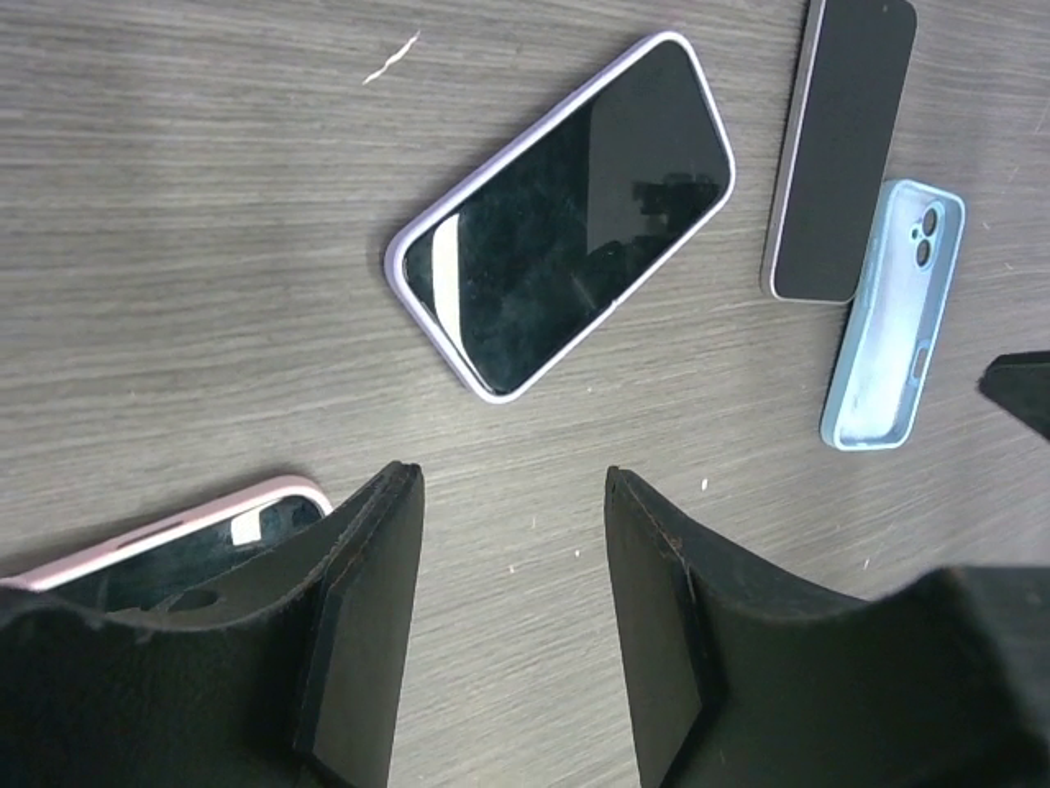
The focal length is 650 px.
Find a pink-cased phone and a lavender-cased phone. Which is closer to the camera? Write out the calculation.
Pink-cased phone: at (164, 529), depth ~ 19.9 cm
Lavender-cased phone: at (566, 214), depth ~ 24.1 cm
Comparison: 19.9 < 24.1
Closer to the camera: pink-cased phone
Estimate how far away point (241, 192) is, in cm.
19.5
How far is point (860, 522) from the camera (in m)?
0.417
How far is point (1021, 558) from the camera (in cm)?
57.0
